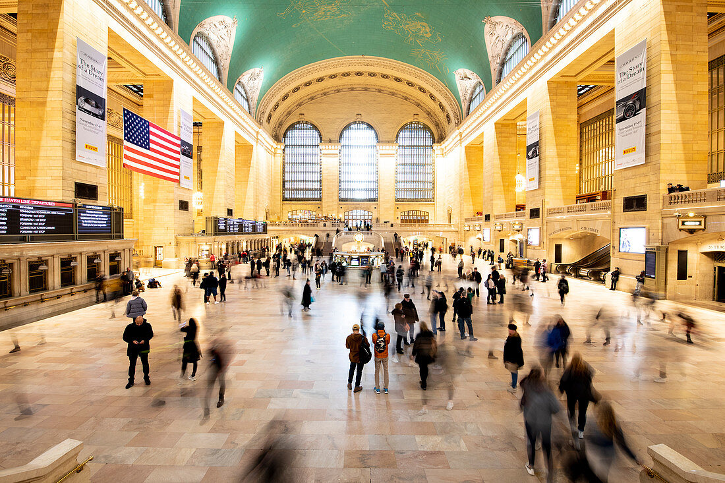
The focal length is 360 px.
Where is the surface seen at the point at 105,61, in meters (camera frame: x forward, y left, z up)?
(15.23, 10.81, 7.56)

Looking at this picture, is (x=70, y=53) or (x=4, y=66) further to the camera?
(x=4, y=66)

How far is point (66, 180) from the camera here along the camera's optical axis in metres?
13.6

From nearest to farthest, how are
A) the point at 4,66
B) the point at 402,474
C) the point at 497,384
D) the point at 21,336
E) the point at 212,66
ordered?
the point at 402,474
the point at 497,384
the point at 21,336
the point at 4,66
the point at 212,66

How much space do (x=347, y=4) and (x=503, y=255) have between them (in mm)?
24431

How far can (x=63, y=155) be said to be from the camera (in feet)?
44.1

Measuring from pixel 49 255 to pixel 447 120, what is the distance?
4275 centimetres

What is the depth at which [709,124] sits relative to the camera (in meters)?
19.4

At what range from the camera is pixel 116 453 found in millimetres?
4109

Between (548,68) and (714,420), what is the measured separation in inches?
905

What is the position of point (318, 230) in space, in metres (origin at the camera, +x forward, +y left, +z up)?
(38.41, 4.71, 1.12)

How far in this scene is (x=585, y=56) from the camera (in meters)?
19.6

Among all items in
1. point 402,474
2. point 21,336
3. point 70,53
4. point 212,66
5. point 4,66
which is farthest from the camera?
point 212,66

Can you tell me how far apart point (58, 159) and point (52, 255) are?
461 cm

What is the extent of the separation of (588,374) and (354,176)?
48698mm

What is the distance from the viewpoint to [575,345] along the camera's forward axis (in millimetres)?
8094

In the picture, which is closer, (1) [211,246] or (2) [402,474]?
(2) [402,474]

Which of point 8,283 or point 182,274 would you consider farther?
point 182,274

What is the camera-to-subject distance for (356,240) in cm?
2808

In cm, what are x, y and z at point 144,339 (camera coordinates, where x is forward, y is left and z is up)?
(587, 352, -158)

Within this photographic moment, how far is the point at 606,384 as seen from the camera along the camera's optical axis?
19.7ft

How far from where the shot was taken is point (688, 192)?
1296cm

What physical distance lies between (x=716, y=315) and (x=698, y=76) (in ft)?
31.9
